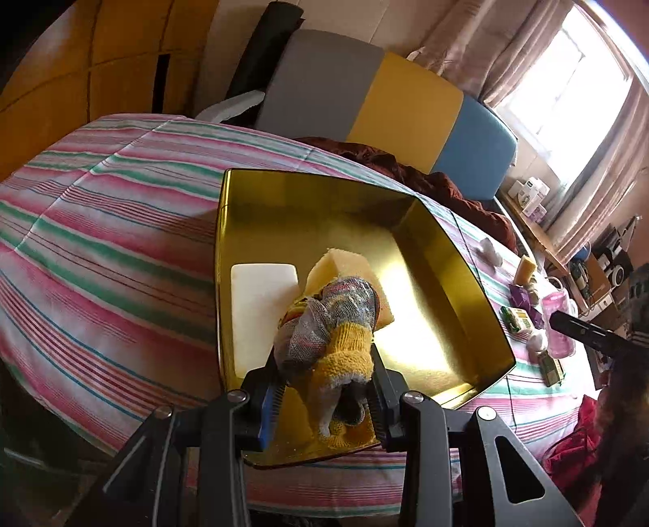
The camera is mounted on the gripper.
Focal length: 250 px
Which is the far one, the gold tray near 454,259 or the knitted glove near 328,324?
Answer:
It's the gold tray.
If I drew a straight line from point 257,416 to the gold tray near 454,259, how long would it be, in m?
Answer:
0.299 m
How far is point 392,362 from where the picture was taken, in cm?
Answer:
Roughly 22.2 cm.
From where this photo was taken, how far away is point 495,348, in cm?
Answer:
It's about 22.6 cm away.
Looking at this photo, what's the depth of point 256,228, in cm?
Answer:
Depth: 27.0 cm.
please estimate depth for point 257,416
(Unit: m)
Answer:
Estimated at 0.071 m.
